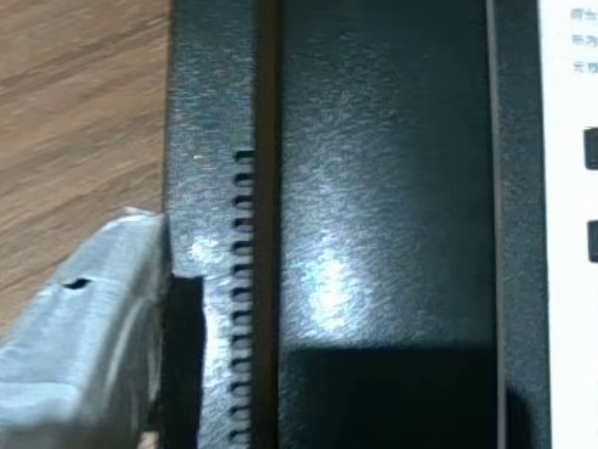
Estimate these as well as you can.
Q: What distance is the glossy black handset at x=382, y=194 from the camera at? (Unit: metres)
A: 0.141 m.
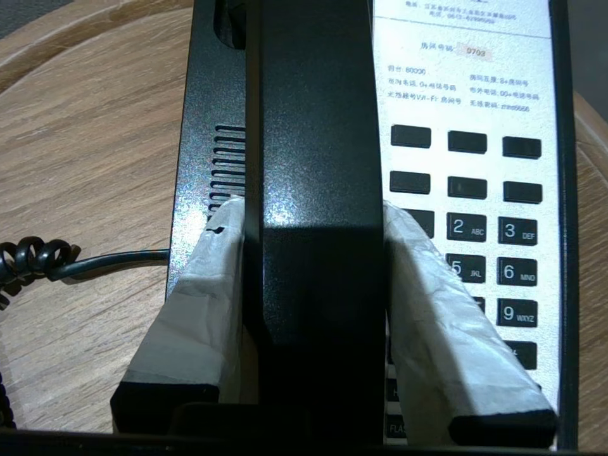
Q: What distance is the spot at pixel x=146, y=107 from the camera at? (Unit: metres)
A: 0.196 m.
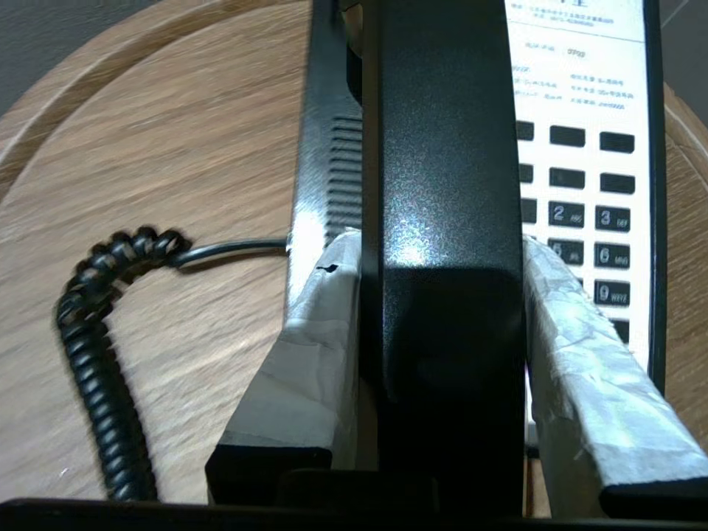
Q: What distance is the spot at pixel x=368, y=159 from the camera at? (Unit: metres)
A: 0.103 m.
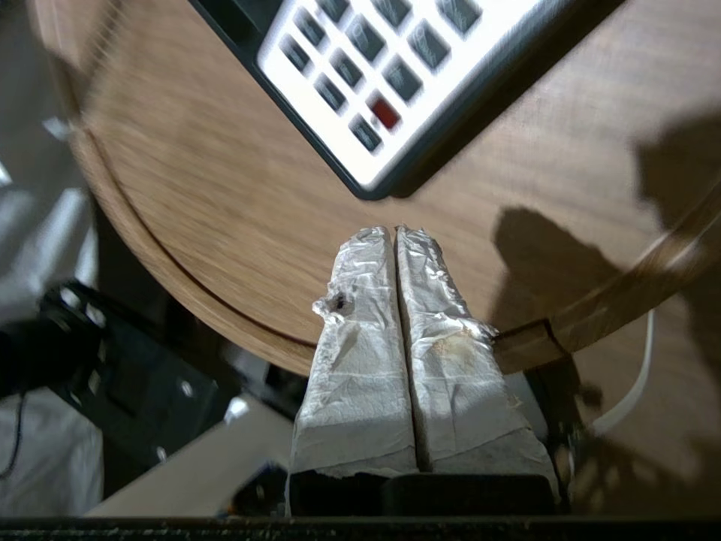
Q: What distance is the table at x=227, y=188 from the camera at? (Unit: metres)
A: 0.274 m.
